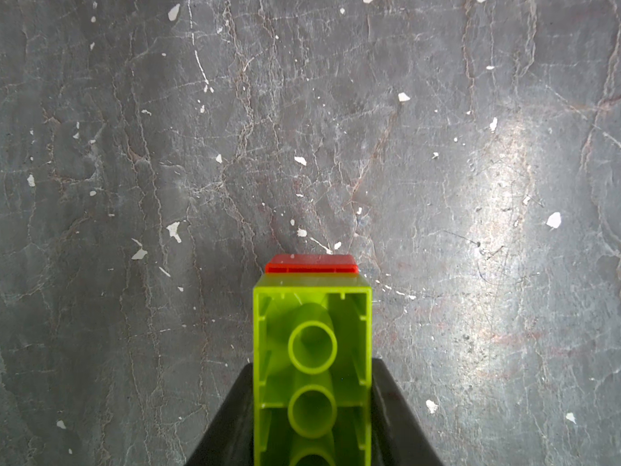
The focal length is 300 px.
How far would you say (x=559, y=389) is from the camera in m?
0.160

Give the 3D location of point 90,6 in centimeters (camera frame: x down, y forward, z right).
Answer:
(-11.7, 15.9, -12.2)

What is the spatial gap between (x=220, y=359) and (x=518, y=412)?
0.164 m

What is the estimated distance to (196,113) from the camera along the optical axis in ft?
0.527

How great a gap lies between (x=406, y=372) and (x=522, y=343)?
62 millimetres

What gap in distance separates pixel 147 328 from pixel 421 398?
15.8cm

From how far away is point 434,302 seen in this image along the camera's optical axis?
161 millimetres

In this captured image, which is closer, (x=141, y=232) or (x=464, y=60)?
(x=464, y=60)

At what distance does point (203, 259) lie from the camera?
17.0cm

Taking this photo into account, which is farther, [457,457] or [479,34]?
[457,457]

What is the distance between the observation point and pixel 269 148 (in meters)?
0.159

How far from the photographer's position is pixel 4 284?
183 millimetres

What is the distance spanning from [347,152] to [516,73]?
3.59 inches

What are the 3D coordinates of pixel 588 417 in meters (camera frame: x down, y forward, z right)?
(0.090, 0.161, 0.145)

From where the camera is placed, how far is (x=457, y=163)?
0.152m

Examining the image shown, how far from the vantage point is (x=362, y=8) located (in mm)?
147

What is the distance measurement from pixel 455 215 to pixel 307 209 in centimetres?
7.7

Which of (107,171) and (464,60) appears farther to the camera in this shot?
(107,171)

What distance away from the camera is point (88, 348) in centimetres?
18.2

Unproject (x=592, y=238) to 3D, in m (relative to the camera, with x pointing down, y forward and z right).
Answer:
(0.002, 0.150, 0.143)

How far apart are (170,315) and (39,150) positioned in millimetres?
117
